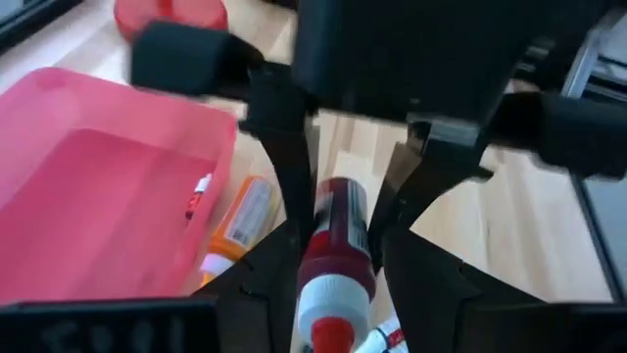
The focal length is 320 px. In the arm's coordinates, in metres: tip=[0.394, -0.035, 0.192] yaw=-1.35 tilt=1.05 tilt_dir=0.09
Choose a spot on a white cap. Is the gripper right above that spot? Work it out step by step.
White cap: at (334, 297)
Spot straight below the gripper: (333, 255)
Error right in the image ≈ -0.002 m
Error up in the image ≈ -0.018 m
Image right, in the arm's axes = (cos(yaw), sin(yaw)) = (cos(-1.35), sin(-1.35)) = (0.219, -0.976)
Image up, in the arm's axes = (-sin(yaw), cos(yaw)) = (0.976, 0.219)
Move = error right × image right + error up × image up = -0.002 × (0.219, -0.976) + (-0.018) × (0.976, 0.219) = (-0.018, -0.002) m
New position = tip + move = (0.394, -0.035) + (-0.018, -0.002) = (0.376, -0.037) m
Distance to move = √((-0.018)² + (-0.002)²) = 0.018 m
Lined up (within 0.02 m)? 0.018 < 0.02, so yes
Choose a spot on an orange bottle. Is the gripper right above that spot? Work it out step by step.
Orange bottle: at (245, 224)
Spot straight below the gripper: (333, 255)
Error right in the image ≈ -0.039 m
Error up in the image ≈ 0.086 m
Image right, in the arm's axes = (cos(yaw), sin(yaw)) = (cos(-1.35), sin(-1.35)) = (0.219, -0.976)
Image up, in the arm's axes = (-sin(yaw), cos(yaw)) = (0.976, 0.219)
Move = error right × image right + error up × image up = -0.039 × (0.219, -0.976) + 0.086 × (0.976, 0.219) = (0.075, 0.057) m
New position = tip + move = (0.394, -0.035) + (0.075, 0.057) = (0.469, 0.022) m
Distance to move = √(0.075² + 0.057²) = 0.094 m
Lined up (within 0.02 m)? 0.094 ≥ 0.02, so no
